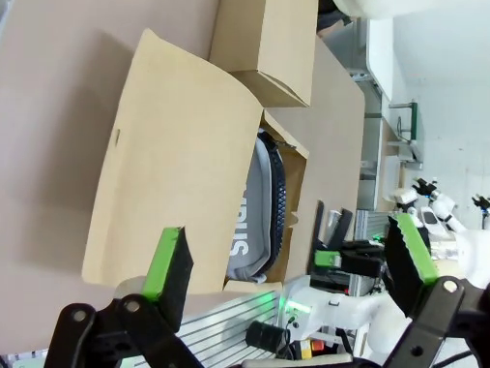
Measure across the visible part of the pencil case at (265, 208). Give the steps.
Physical size ≈ 18.9 cm
Opposite edges: (249, 280), (278, 150)
Apparent size = √((278 - 249)² + (280 - 150)²) = 133 px
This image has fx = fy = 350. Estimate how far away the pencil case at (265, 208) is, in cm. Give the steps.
Distance = focal length × physical size / apparent size = 350 × 18.9 / 133 = 49.7 cm
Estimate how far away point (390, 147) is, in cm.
231.0
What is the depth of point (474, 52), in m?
2.836
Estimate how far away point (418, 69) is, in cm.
337.1
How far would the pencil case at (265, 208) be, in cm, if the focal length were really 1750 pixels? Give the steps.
Distance = focal length × physical size / apparent size = 1750 × 18.9 / 133 = 248.7 cm
